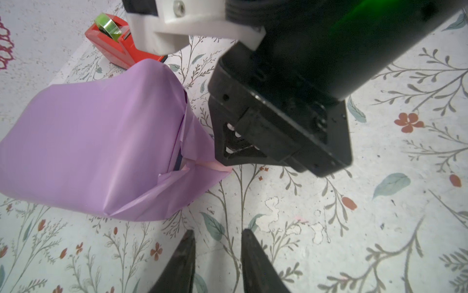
left or right to line up w/ the red tape dispenser @ 109,35? Answer: Left
In this picture, the lilac paper @ 95,141 is left of the gripper or right? Answer: Left
In the tool frame, what's the up/down move from the current aim to the lilac paper @ 95,141? Answer in cm. Answer: Up by 3.0cm
